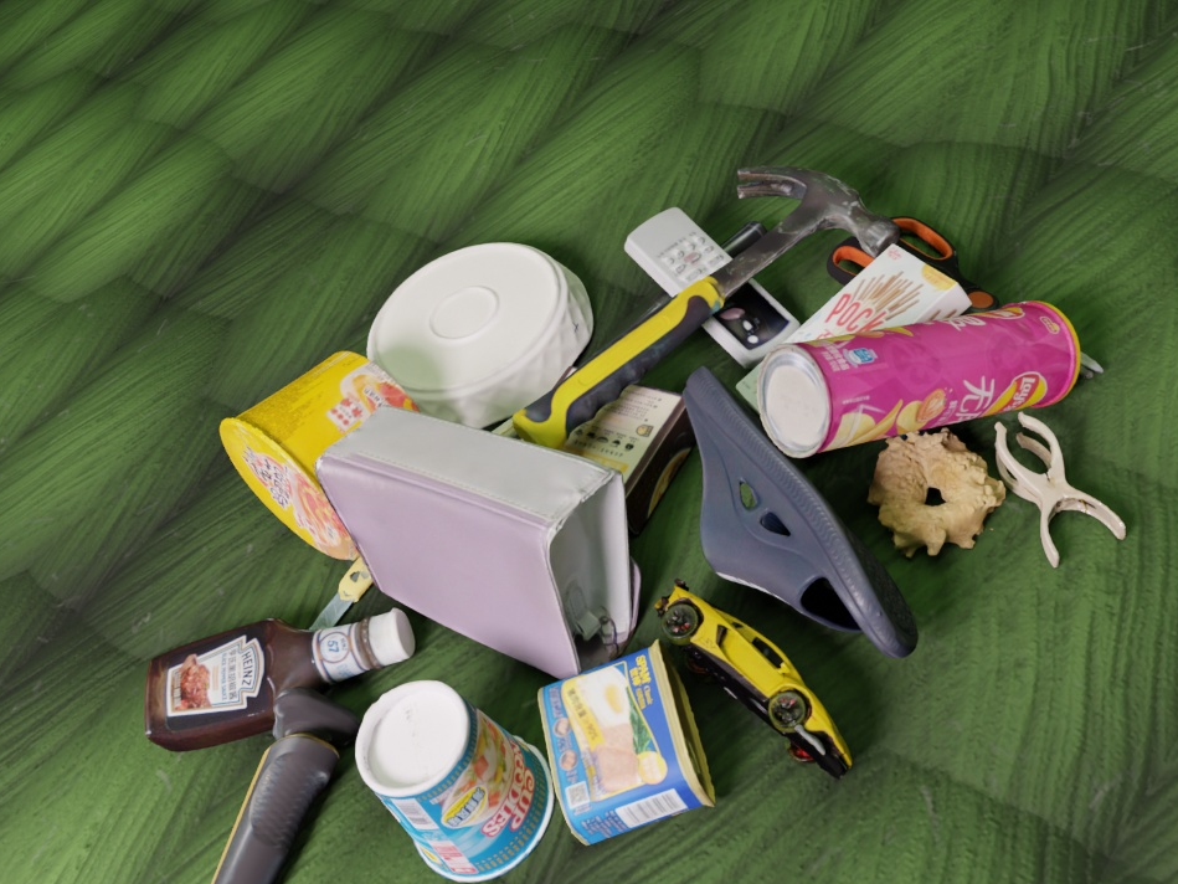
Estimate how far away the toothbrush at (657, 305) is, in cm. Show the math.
Edges: (604, 347), (763, 224)
Physical size parallel to the image plane ≈ 15.9 cm
Apparent size = √((763 − 604)² + (347 − 224)²) = 201 px
Focal length ≈ 1140 px
Distance from the camera = focal length × physical size / apparent size = 1140 × 15.9 / 201 = 90.2 cm
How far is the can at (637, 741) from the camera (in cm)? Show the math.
Edges: (596, 667), (647, 824)
Physical size parallel to the image plane ≈ 10.0 cm
Apparent size = √((647 − 596)² + (824 − 667)²) = 165 px
Distance from the camera = focal length × physical size / apparent size = 1140 × 10.0 / 165 = 69.1 cm
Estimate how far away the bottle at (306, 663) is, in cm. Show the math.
Edges: (144, 716), (412, 627)
Physical size parallel to the image plane ≈ 20.2 cm
Apparent size = √((412 − 144)² + (716 − 627)²) = 282 px
Distance from the camera = focal length × physical size / apparent size = 1140 × 20.2 / 282 = 81.7 cm
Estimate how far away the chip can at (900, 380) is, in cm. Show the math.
Edges: (757, 410), (1079, 341)
Physical size parallel to the image plane ≈ 20.8 cm
Apparent size = √((1079 − 757)² + (410 − 341)²) = 329 px
Distance from the camera = focal length × physical size / apparent size = 1140 × 20.8 / 329 = 72.1 cm
